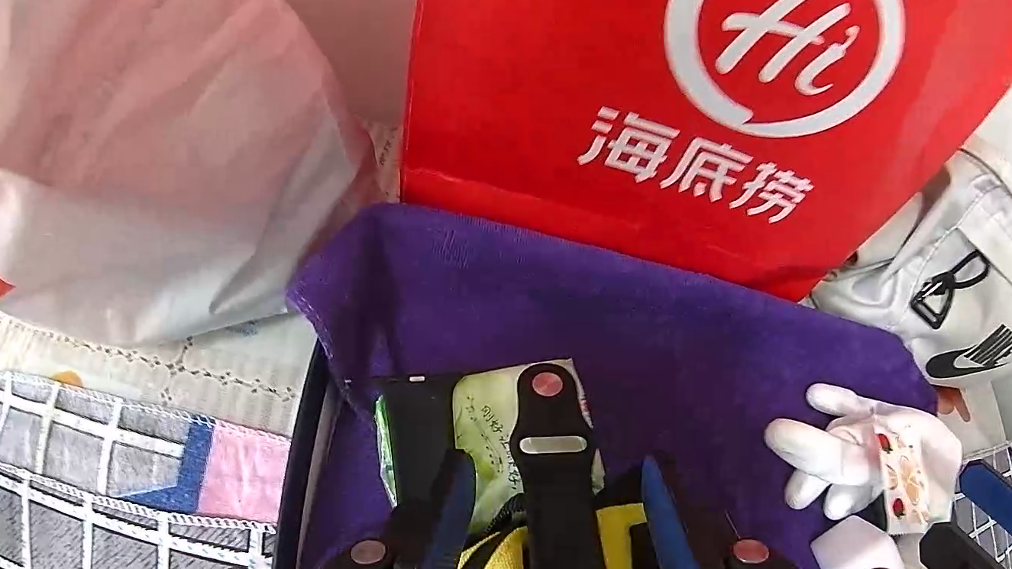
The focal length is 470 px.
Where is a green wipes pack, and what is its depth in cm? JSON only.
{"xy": [423, 414], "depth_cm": 14.6}
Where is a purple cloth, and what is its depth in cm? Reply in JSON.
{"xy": [687, 362], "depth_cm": 22.5}
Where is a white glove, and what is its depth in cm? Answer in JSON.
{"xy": [839, 459], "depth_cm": 18.1}
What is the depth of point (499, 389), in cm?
16.0
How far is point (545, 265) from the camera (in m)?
0.20
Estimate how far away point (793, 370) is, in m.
0.24
